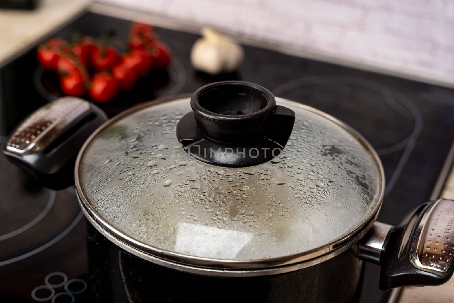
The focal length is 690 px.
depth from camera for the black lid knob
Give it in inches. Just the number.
16.5

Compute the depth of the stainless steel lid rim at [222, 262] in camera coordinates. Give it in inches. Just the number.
15.3

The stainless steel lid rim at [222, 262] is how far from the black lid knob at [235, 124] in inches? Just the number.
3.4

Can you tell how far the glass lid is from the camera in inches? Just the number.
16.6

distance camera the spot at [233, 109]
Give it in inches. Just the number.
18.4

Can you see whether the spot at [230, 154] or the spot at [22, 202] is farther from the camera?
spot at [22, 202]

